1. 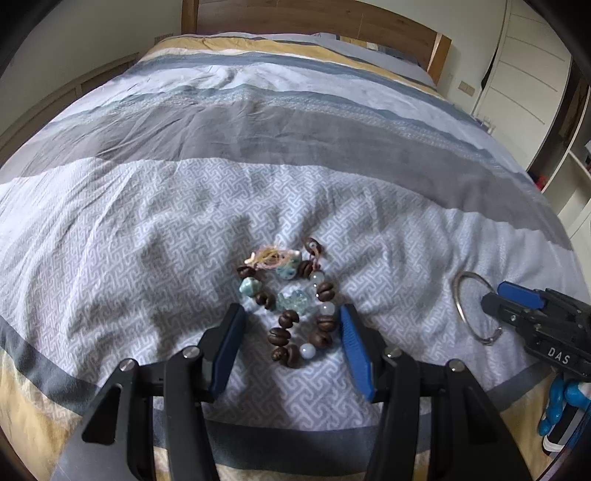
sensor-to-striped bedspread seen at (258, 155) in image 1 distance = 182 millimeters
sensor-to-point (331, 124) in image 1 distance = 251 millimeters
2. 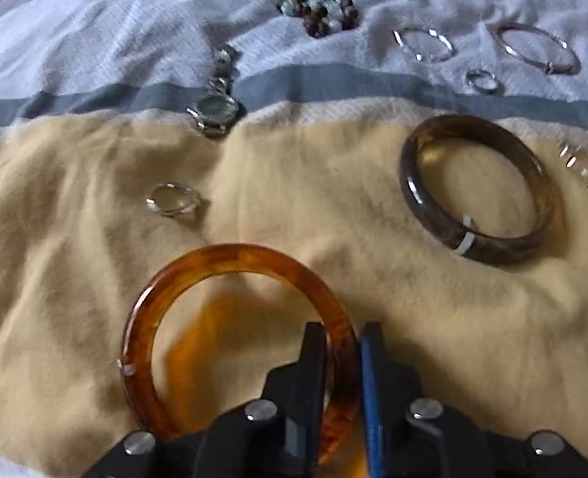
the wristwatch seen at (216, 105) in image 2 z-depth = 191 millimeters
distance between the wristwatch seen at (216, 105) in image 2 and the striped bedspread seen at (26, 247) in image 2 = 115 millimeters
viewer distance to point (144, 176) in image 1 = 152 millimeters
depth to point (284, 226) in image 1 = 142 millimeters
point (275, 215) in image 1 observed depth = 147 millimeters
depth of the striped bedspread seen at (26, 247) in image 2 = 146 millimeters
